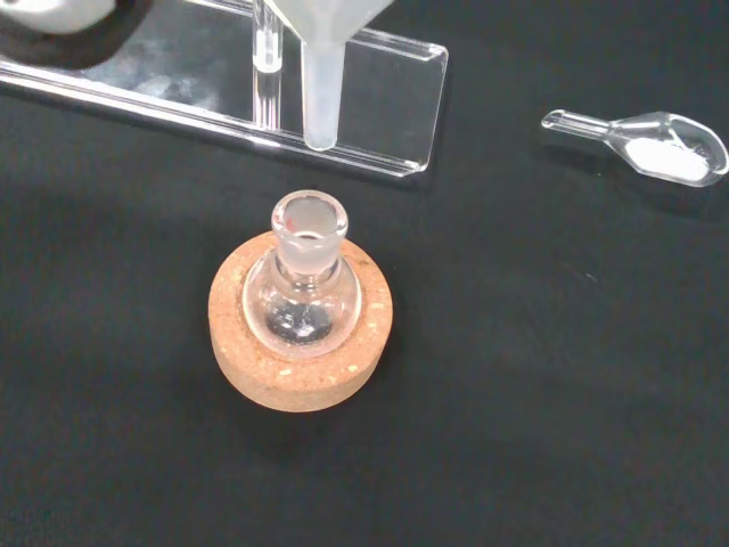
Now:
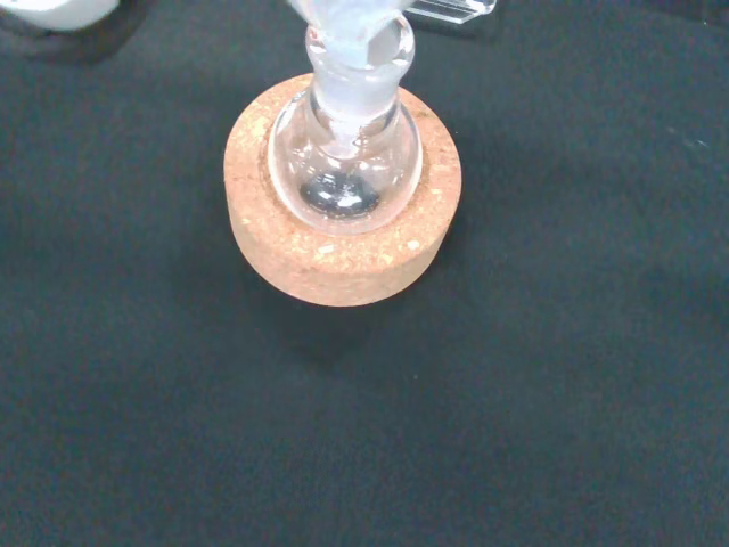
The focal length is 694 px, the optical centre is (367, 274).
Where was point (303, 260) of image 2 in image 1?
[267, 381]
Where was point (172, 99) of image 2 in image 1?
[169, 241]
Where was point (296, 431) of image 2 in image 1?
[259, 515]
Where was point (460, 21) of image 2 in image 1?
[401, 175]
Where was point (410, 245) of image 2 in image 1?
[350, 368]
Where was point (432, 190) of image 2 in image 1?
[368, 324]
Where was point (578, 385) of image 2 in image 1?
[484, 477]
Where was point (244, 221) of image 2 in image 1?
[222, 349]
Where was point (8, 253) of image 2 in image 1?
[34, 370]
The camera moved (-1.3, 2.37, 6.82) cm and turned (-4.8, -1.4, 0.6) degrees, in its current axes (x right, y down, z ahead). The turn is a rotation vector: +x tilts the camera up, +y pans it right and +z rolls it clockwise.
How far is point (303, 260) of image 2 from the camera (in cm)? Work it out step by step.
In image 1: (267, 381)
Lens distortion: small
Corrected for the turn = (267, 381) rotated by (4.8, 1.4, -0.6) degrees = (286, 323)
Shift in y = 323 − 260 = 63 px
Pixels from centre = 323 − 274 = 49 px
Depth = (focal length × move down − pixels from centre × move ahead) / shift = (694 × 2.37 − 49 × 6.82) / 63 = (1644.78 − 334.18) / 63 = 1310.6 / 63 = 20.8 cm
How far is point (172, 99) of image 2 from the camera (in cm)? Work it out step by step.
In image 1: (169, 241)
Lens distortion: small
Corrected for the turn = (169, 241) rotated by (4.8, 1.4, -0.6) degrees = (185, 185)
Shift in y = 185 − 99 = 86 px
Pixels from centre = 185 − 274 = -89 px
Depth = (focal length × move down − pixels from centre × move ahead) / shift = (694 × 2.37 − (-89) × 6.82) / 86 = (1644.78 − (-606.98)) / 86 = 2251.76 / 86 = 26.2 cm
